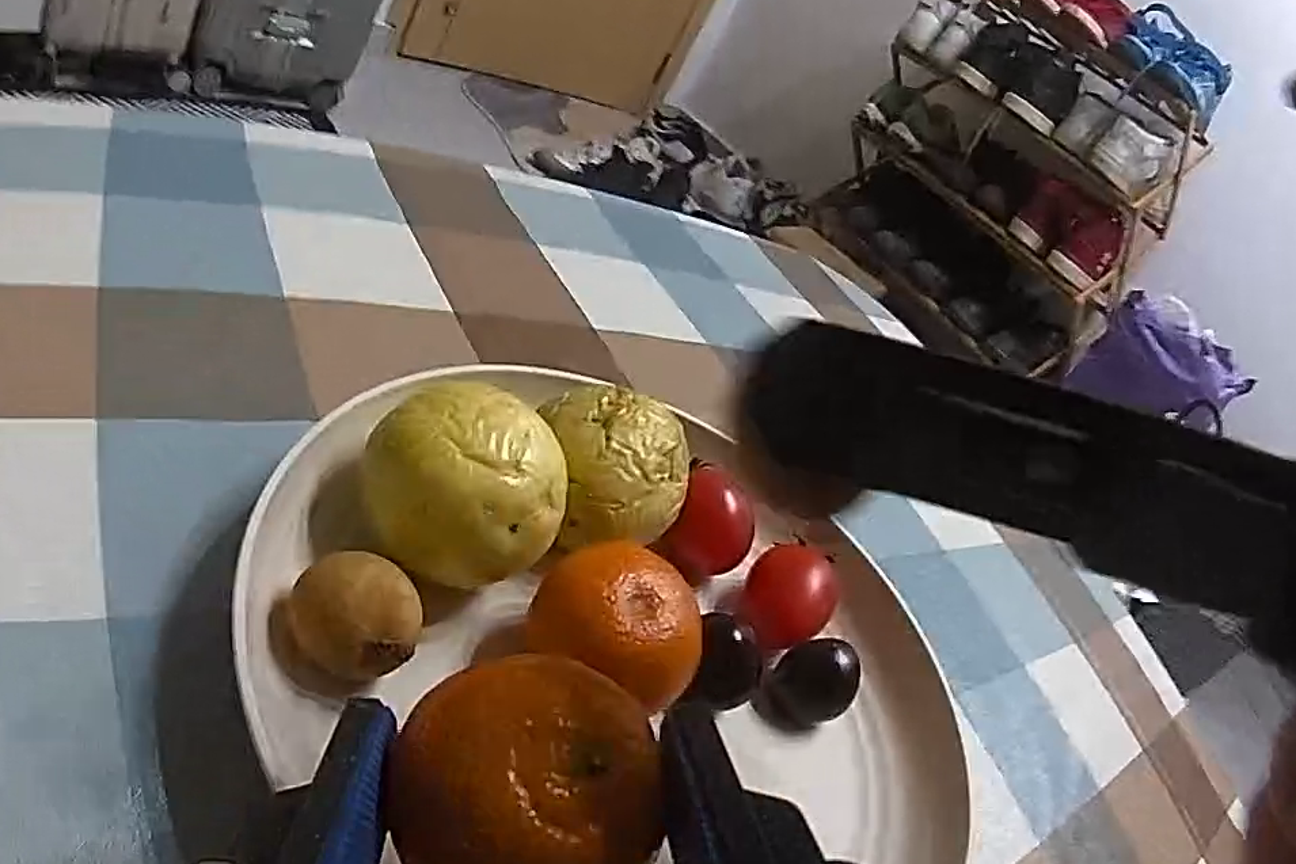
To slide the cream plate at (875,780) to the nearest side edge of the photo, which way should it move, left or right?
Right
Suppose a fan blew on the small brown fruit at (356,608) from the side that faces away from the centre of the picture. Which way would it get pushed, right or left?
Right
